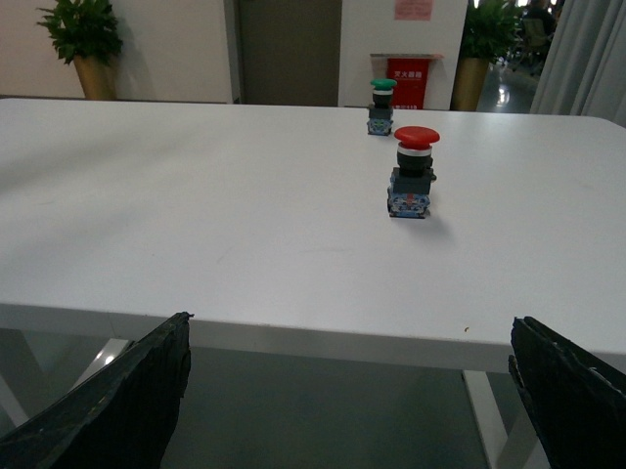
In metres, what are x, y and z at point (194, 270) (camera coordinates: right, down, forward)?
(-0.092, 0.024, 0.300)

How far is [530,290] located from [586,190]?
234 mm

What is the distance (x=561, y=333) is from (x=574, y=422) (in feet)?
0.653

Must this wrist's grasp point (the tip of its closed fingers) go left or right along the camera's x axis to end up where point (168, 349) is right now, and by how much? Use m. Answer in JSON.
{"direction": "left", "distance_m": 0.040}

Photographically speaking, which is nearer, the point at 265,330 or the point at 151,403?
the point at 151,403

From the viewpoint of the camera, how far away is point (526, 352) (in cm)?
9.2

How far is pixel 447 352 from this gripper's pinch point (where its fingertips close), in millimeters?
169

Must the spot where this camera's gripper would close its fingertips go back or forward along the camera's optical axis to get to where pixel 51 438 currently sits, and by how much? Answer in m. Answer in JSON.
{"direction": "back", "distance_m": 0.041}

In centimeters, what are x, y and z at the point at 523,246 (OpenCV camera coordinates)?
(17.9, 0.6, 33.0)

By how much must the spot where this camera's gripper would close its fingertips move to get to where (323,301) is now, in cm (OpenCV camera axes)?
(-0.1, 2.0, 16.9)

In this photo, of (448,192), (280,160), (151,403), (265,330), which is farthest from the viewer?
(280,160)

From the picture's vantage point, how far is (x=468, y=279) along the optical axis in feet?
0.951

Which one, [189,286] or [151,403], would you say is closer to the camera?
[151,403]

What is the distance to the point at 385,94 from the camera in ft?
1.883

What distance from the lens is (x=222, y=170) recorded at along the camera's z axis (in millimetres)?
477

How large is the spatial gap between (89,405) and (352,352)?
7.96 inches

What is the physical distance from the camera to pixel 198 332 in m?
0.259

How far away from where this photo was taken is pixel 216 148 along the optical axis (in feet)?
1.802

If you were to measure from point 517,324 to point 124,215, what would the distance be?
368 millimetres

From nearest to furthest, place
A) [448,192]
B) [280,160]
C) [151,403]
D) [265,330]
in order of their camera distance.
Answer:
[151,403] → [265,330] → [448,192] → [280,160]

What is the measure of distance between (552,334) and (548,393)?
0.042 feet

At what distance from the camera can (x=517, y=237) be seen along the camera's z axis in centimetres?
34.2

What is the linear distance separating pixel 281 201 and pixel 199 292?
0.504ft

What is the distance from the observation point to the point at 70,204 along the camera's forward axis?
39.7cm

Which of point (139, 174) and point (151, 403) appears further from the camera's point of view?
point (139, 174)

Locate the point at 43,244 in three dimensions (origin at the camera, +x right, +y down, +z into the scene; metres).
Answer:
(-0.232, 0.005, 0.332)

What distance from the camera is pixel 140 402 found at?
7.6 cm
